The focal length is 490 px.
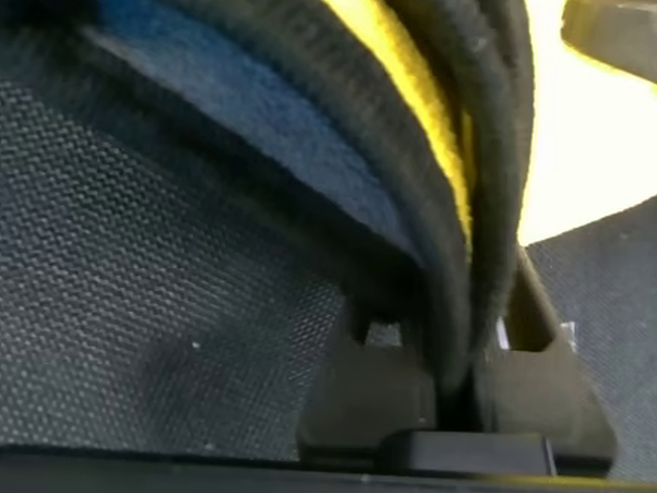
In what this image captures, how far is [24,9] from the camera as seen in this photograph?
3.21 inches

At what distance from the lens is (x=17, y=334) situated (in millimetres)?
95

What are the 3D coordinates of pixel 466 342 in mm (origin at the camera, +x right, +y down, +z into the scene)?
(24, 17, 83)

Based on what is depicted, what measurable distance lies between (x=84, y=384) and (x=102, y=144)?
4.7 cm

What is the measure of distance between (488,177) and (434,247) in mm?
16

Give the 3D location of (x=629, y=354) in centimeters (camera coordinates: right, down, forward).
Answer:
(12.3, 4.4, 18.5)

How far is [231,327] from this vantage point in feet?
0.37

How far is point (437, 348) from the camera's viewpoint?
8.3 centimetres

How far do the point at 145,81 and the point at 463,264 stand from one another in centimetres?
6.5

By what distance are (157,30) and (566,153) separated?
0.286 feet

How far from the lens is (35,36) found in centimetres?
8.4

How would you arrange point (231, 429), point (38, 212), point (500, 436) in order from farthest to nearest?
point (231, 429)
point (38, 212)
point (500, 436)

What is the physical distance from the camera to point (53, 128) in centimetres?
9.3

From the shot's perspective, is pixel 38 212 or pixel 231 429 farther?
pixel 231 429

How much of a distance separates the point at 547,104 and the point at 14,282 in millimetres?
113

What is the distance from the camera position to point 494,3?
0.262 feet

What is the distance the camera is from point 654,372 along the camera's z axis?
0.644 ft

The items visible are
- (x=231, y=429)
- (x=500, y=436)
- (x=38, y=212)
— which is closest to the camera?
(x=500, y=436)

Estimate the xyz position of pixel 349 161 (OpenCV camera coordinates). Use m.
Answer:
(0.004, -0.015, 0.085)

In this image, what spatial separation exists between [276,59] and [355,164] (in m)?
0.02

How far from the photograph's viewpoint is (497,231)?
84 millimetres

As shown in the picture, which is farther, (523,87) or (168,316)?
(168,316)
